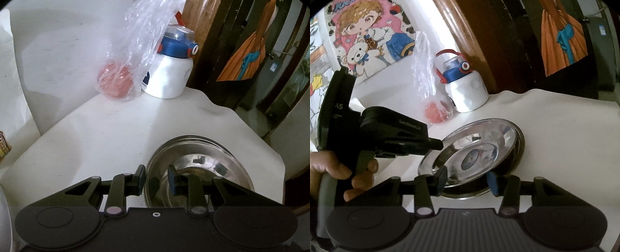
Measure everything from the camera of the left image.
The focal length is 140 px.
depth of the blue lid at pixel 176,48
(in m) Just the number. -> 0.231
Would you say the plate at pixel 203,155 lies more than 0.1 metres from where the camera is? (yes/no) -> yes
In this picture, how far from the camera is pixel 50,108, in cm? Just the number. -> 19.5
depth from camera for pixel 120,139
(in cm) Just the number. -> 23.2
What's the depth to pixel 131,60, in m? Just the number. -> 0.200
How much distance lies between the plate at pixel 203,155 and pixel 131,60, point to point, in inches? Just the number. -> 7.0
